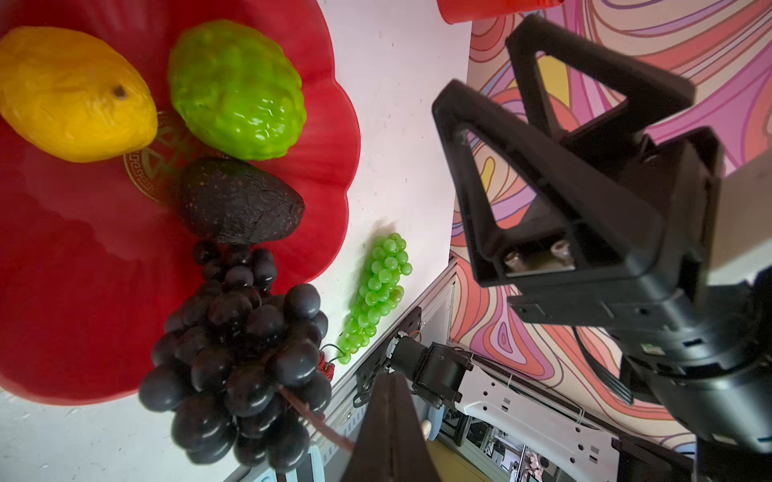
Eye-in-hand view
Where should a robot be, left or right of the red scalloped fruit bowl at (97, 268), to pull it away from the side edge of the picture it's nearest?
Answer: Right.
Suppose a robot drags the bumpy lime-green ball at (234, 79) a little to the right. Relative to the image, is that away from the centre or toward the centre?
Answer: Toward the centre.
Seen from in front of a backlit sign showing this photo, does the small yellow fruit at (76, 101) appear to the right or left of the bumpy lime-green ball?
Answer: Left.
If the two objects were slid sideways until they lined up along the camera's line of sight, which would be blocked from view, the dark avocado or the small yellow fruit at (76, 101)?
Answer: The dark avocado.
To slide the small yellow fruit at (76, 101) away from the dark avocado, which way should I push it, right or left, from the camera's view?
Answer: Left.
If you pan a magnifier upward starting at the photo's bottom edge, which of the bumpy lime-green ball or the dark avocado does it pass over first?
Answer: The dark avocado.
